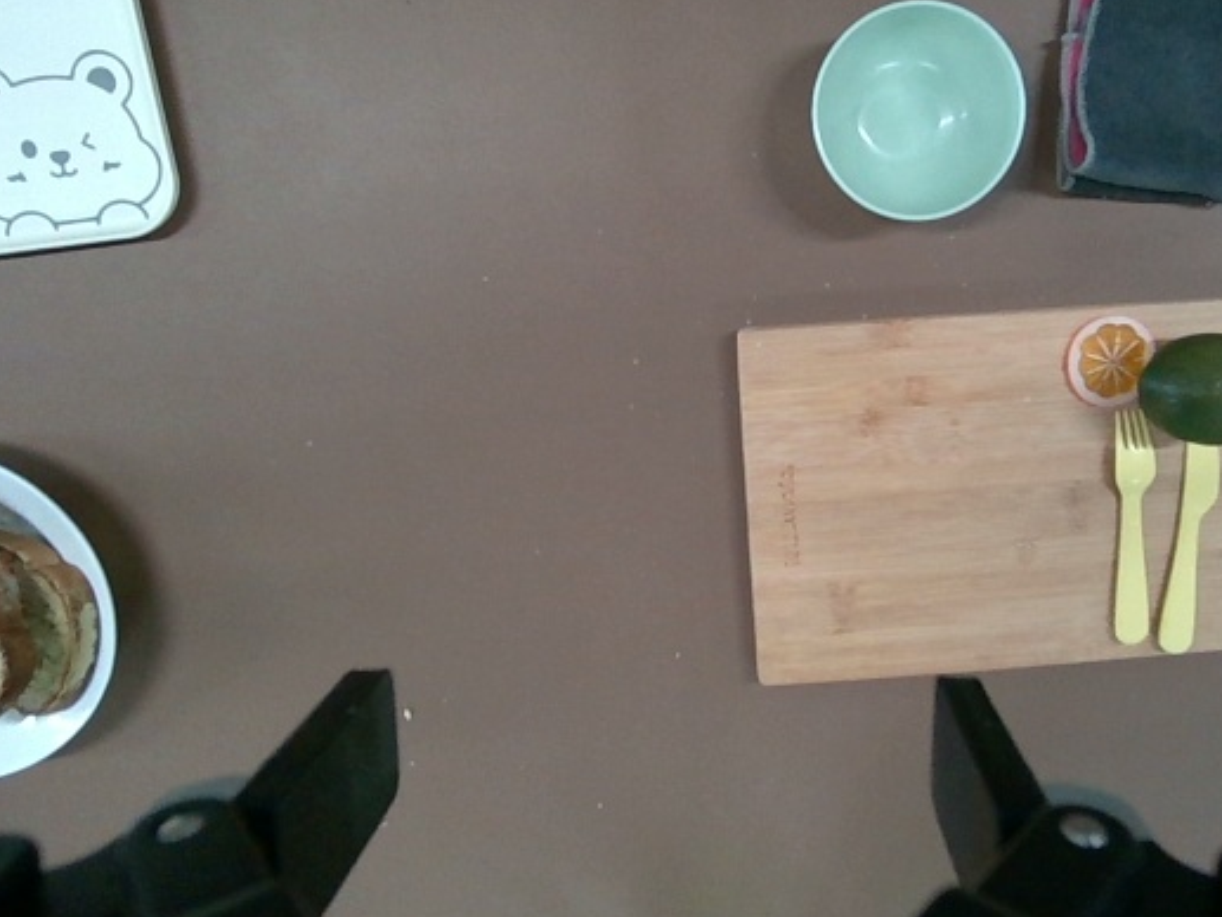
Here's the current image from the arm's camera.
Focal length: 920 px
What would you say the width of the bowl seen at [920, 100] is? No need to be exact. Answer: 12 centimetres
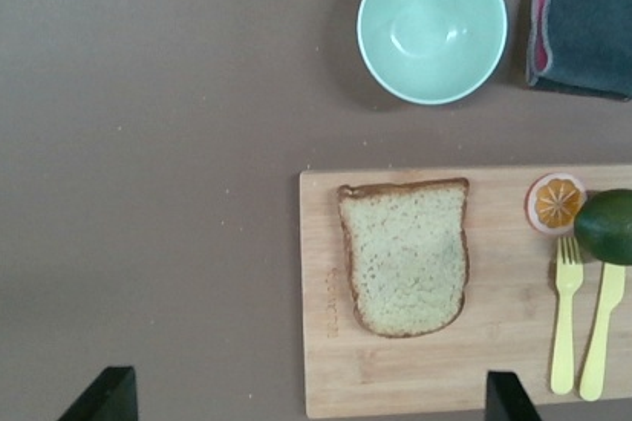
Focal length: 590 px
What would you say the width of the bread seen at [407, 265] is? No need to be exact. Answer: 11 centimetres
